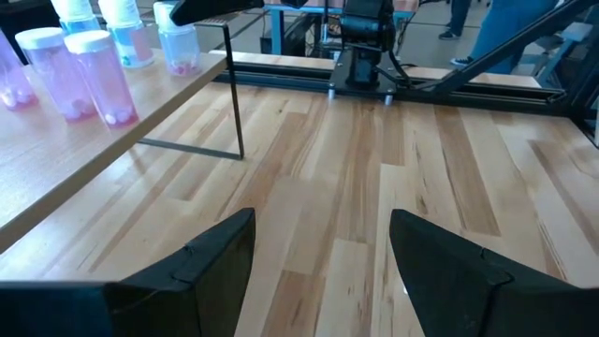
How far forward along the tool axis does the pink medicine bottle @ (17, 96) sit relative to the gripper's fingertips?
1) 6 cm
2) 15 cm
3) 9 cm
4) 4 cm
2) 15 cm
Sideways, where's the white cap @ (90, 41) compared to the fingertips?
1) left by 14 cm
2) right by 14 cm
1) left by 14 cm
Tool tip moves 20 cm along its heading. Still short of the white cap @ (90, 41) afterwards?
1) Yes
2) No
2) No
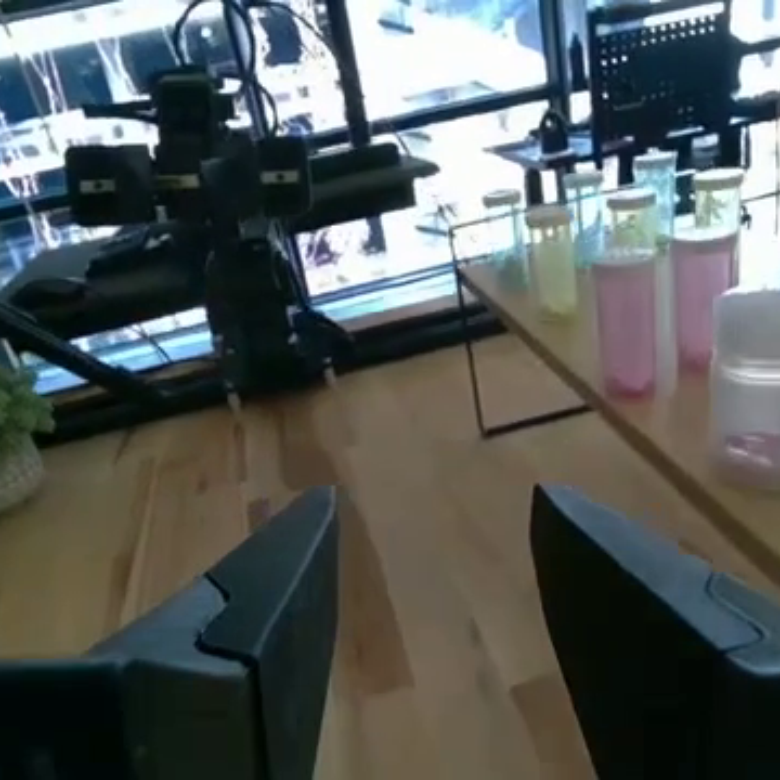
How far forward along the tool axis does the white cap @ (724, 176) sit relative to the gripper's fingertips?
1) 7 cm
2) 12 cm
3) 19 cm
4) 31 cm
4) 31 cm
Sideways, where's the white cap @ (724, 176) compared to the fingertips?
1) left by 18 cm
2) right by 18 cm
2) right by 18 cm
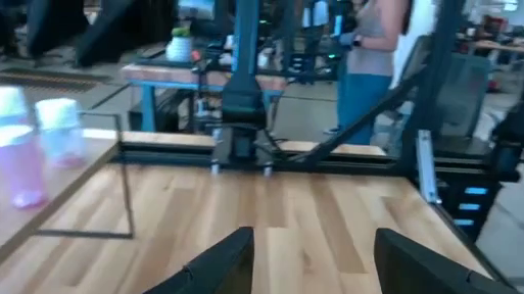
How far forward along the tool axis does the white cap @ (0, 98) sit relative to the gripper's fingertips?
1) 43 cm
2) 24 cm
2) 24 cm
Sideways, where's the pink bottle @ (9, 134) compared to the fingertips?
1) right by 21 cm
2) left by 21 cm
2) left by 21 cm
